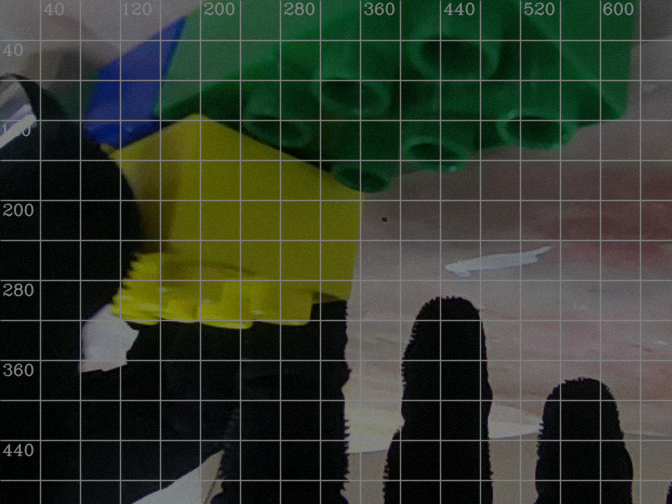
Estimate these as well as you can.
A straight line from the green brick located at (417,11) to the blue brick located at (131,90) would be 0.060 metres long.
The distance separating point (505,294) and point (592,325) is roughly 0.041 metres.
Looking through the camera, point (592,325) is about 0.236 metres away.
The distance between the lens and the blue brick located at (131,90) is 0.117 metres.
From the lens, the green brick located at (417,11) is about 0.074 metres away.
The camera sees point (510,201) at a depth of 0.154 metres.
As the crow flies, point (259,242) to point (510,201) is 0.075 metres.
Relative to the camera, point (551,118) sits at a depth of 0.079 metres.
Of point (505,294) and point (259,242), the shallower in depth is point (259,242).
